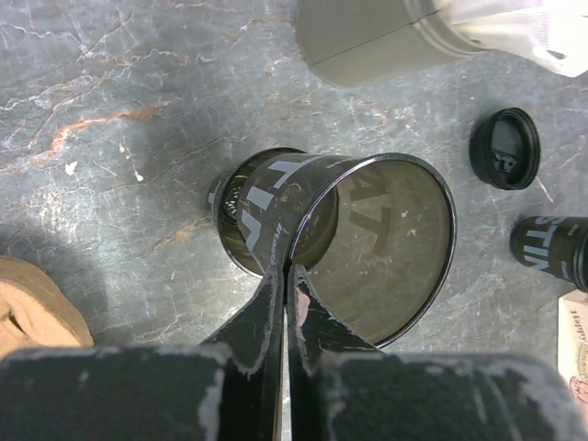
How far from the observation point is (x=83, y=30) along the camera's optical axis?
0.28 m

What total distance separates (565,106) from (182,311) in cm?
53.6

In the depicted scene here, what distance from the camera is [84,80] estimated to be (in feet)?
0.94

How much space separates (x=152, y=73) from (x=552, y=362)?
65.5 cm

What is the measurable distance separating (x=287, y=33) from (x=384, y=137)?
0.14m

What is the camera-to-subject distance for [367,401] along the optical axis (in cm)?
3.1

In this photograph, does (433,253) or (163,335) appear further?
(163,335)

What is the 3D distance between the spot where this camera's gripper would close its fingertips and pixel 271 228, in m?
0.02

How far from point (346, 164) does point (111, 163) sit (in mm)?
220

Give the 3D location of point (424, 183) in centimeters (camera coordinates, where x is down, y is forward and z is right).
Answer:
(-1.6, 17.2, 5.6)

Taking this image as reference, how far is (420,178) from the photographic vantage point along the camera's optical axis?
171 mm

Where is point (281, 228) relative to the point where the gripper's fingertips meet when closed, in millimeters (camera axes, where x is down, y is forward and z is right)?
(-16, 3, -2)

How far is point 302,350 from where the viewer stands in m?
0.07

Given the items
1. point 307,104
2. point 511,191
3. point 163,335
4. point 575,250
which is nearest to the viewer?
point 163,335

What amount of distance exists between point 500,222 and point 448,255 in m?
0.37

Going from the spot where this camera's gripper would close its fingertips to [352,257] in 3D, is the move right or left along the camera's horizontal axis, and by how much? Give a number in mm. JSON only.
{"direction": "right", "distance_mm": 33}

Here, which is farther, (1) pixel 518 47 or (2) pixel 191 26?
(2) pixel 191 26

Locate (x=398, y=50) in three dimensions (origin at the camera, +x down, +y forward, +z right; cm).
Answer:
(-11.4, 26.6, 7.0)

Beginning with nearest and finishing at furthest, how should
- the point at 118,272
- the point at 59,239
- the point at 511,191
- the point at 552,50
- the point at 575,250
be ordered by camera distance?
the point at 552,50
the point at 59,239
the point at 118,272
the point at 575,250
the point at 511,191

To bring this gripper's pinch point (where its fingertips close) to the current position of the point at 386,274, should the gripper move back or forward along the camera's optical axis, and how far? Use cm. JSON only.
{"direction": "forward", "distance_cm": 4.5}

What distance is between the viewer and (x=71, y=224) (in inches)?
11.58

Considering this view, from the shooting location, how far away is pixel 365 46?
11.16 inches

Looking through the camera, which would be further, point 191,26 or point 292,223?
point 191,26

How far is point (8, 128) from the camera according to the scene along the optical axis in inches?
10.62

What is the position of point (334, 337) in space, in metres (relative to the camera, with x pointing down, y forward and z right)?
(0.024, 0.081, 0.008)

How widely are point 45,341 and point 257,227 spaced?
5.90 inches

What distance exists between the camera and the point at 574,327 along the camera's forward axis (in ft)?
1.84
